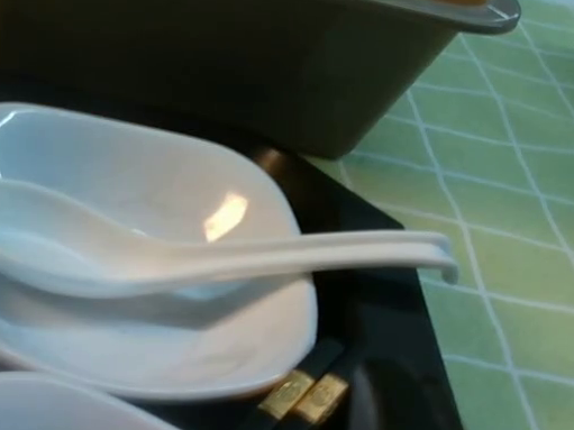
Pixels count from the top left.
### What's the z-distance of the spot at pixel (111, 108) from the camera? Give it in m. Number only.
0.406

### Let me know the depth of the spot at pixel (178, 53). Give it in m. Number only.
0.401

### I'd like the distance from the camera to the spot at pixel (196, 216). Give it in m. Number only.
0.351

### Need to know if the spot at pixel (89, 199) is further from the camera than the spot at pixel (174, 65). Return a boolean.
False

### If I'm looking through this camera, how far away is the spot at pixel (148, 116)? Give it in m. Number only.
0.411

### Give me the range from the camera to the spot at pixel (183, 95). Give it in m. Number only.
0.422

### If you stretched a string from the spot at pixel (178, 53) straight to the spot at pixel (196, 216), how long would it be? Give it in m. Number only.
0.082

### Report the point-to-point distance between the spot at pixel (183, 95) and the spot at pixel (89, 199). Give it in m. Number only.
0.092

